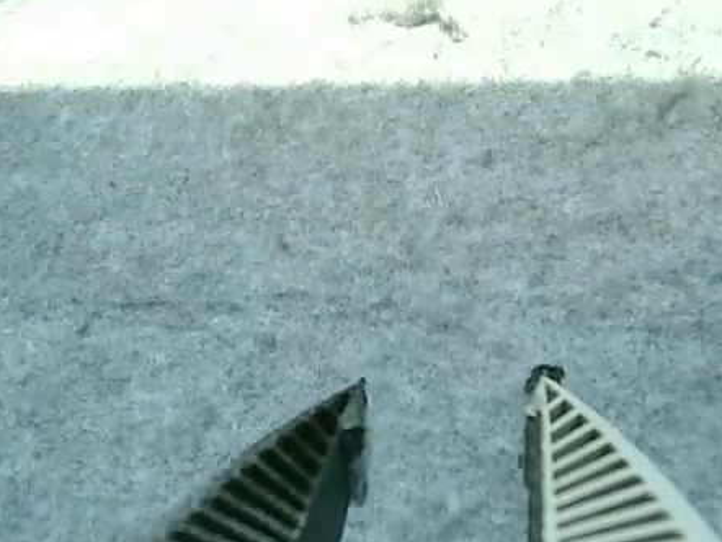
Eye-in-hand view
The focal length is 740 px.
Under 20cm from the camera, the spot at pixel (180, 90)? nope
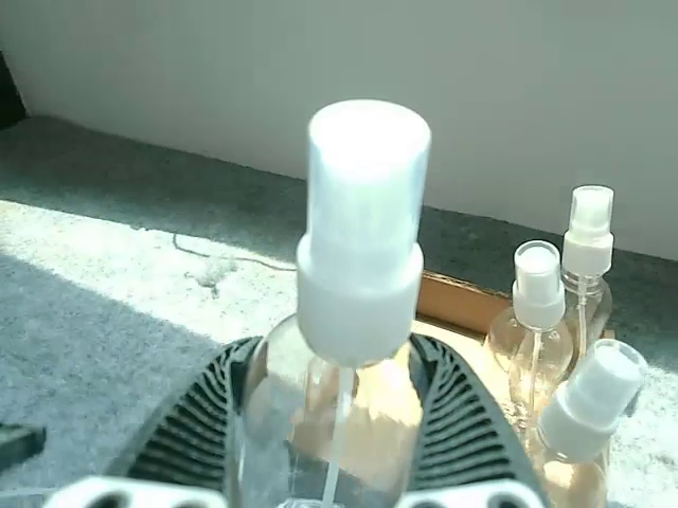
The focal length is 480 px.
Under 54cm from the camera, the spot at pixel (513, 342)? yep
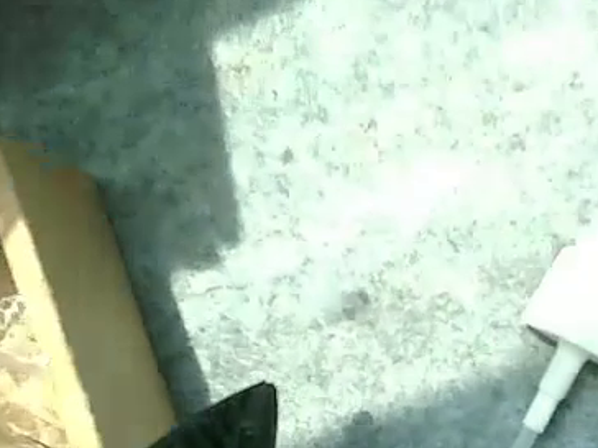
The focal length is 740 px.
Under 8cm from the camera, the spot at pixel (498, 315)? nope
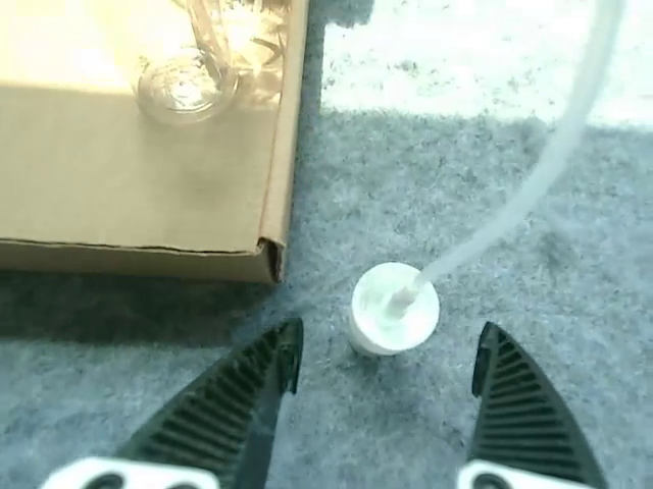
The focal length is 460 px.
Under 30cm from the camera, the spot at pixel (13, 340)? yep
